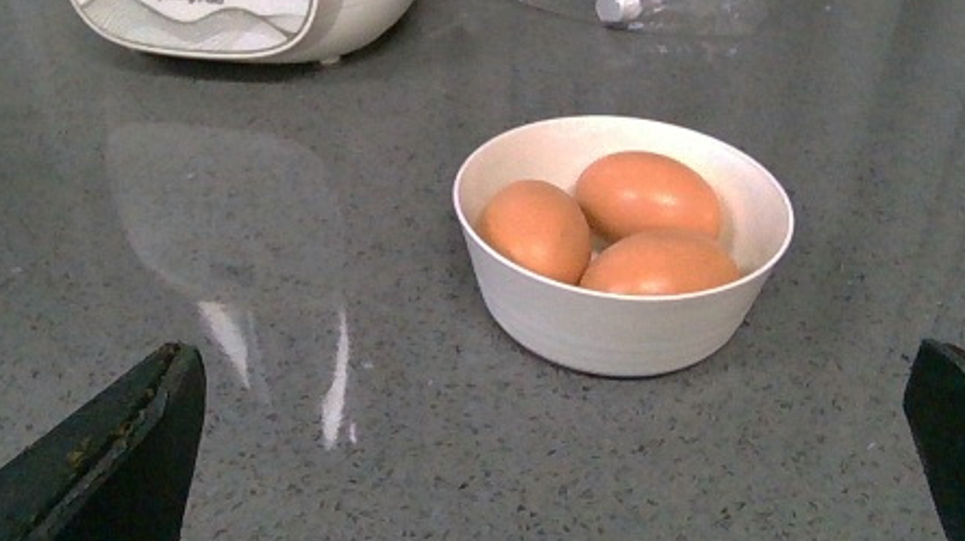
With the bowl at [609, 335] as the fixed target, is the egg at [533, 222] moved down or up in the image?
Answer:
down
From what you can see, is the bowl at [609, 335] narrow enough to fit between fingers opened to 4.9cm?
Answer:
no
